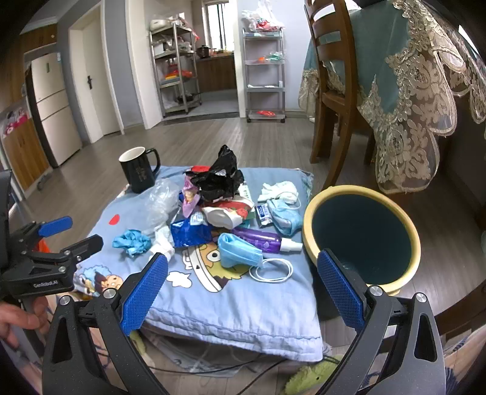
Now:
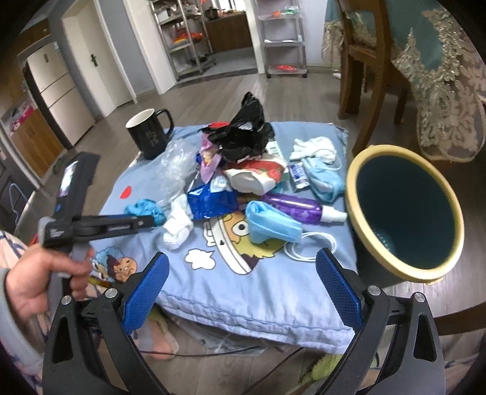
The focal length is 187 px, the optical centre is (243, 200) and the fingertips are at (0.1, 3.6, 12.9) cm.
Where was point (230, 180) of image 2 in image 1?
[206, 216]
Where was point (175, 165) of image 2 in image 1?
[161, 200]
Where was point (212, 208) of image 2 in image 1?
[190, 238]
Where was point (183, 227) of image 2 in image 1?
[166, 252]
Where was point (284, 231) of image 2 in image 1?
[248, 257]
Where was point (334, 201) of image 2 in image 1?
[293, 235]
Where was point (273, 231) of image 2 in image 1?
[239, 256]
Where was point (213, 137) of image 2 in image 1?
[194, 180]
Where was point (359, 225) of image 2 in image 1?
[312, 253]
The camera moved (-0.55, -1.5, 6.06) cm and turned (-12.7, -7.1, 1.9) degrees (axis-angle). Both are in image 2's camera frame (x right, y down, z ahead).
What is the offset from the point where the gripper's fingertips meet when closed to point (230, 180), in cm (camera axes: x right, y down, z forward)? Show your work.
Match in image 1: (206, 216)
Lens distortion: small
Without the rotation = (206, 216) rotated by (12.7, 7.1, -1.9) degrees = (229, 175)
Disparity in y = 175 − 180 = -5 px, too small to triangulate
Estimated depth ≈ 27.0 cm
Right of the camera = (x − centre x) × depth ÷ focal length = (230 − 243) × 27.0 ÷ 187 = -1.9 cm
Down from the camera = (y − centre y) × depth ÷ focal length = (180 − 200) × 27.0 ÷ 187 = -2.9 cm
From the fingertips = (right, down, depth) − fingertips = (-1.9, -2.9, 27.0) − (0.1, 3.6, 12.9) = (-2.0, -6.5, 14.1) cm
Is that point where the fingertips would close? no
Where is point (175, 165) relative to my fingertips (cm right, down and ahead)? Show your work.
Match in image 1: (161, 200)
Lens distortion: too large to triangulate
Estimated depth ≈ 30.3 cm
Right of the camera ≈ -11.7 cm
Down from the camera ≈ -6.0 cm
From the fingertips = (right, down, depth) − fingertips = (-11.7, -6.0, 30.3) − (0.1, 3.6, 12.9) = (-11.8, -9.6, 17.4) cm
Is that point where the fingertips would close? no
